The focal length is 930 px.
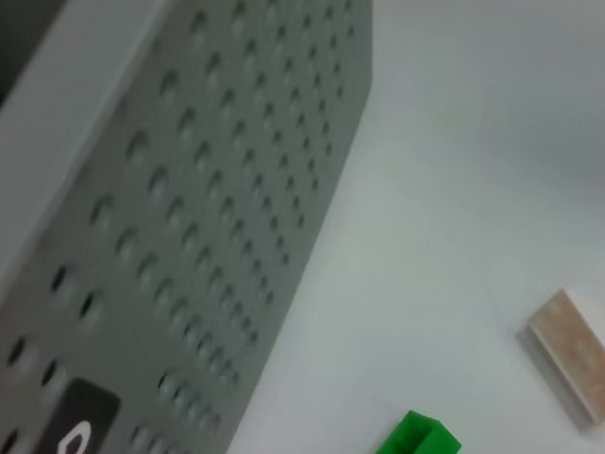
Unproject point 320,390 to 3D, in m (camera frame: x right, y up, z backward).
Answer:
(0.005, -0.042, -0.240)

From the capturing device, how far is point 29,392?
0.120 metres

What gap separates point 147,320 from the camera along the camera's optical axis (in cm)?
14.9

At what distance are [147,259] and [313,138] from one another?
0.261 feet

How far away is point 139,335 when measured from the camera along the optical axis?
14.7 centimetres

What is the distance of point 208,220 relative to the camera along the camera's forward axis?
0.160m

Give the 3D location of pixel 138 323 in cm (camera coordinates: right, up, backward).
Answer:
(-2.5, -1.5, -14.5)

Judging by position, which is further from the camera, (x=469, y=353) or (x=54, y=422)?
(x=469, y=353)

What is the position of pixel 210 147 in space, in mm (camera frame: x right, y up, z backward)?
(-15, 13, -150)

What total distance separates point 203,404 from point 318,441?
0.169 feet

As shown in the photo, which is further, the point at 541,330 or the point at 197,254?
the point at 541,330

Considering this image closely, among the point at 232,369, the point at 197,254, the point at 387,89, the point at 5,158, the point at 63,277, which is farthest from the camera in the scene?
the point at 387,89

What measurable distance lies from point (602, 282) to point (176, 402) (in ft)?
0.411

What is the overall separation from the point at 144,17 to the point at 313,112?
10.4cm

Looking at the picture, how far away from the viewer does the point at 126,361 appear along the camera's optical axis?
14.6 centimetres

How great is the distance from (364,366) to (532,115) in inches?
3.48

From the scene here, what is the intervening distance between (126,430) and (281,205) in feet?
0.215

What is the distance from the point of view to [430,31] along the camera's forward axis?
0.281 meters

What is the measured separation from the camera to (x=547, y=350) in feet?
0.770

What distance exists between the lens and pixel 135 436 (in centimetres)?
16.0

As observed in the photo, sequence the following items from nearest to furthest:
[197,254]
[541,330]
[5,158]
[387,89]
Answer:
1. [5,158]
2. [197,254]
3. [541,330]
4. [387,89]

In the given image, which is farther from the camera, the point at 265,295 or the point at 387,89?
the point at 387,89

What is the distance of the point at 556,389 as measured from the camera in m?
0.234
